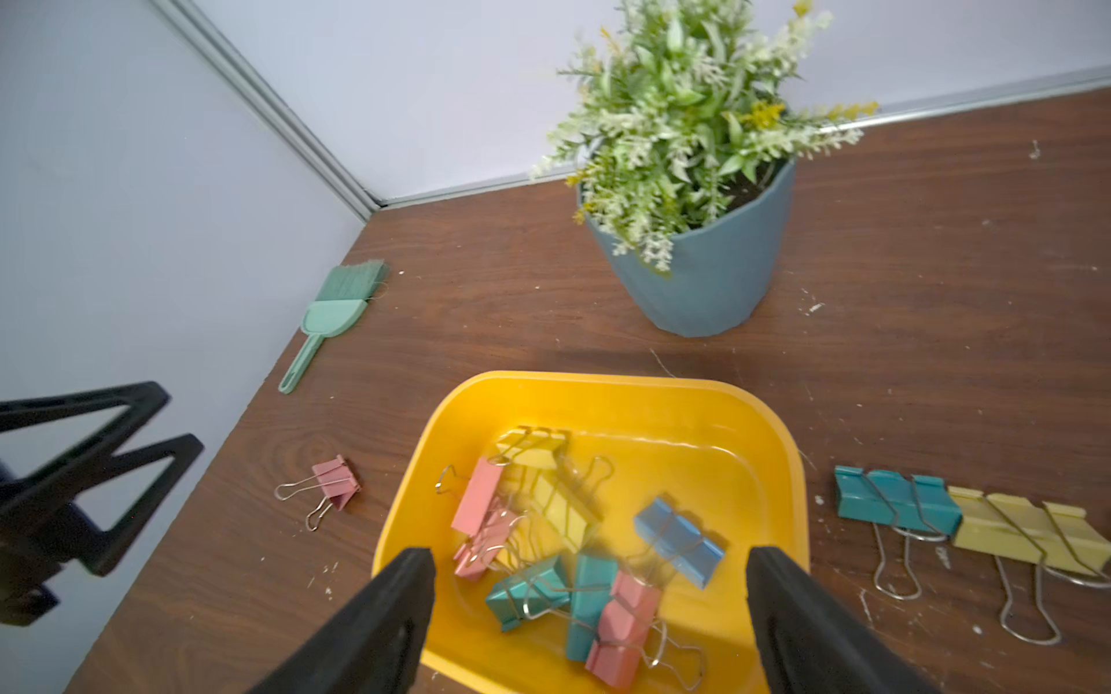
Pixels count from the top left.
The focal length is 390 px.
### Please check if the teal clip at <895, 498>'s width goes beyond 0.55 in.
Yes.

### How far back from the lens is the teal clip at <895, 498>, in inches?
Roughly 8.3 in.

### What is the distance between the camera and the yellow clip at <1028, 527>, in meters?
Roughly 0.187 m.

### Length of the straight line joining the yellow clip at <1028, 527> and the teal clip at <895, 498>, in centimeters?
Roughly 5.1 cm.

